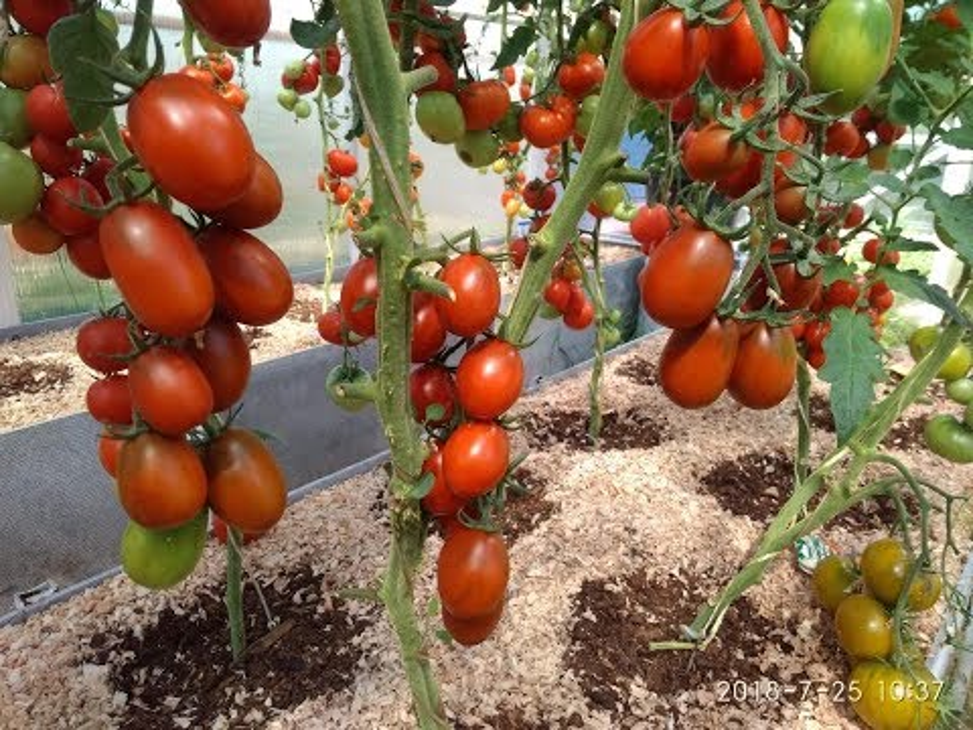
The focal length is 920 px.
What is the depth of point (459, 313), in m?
0.57
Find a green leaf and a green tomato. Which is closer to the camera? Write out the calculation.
Green leaf: at (850, 370), depth ~ 72.7 cm
Green tomato: at (163, 552), depth ~ 59.5 cm
Depths: 59.5 < 72.7
Answer: green tomato
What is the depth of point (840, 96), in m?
0.54
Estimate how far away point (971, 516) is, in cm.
125.4
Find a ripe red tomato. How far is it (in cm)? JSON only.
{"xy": [157, 268], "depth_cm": 48.5}
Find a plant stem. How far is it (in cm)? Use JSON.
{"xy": [236, 595], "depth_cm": 86.5}
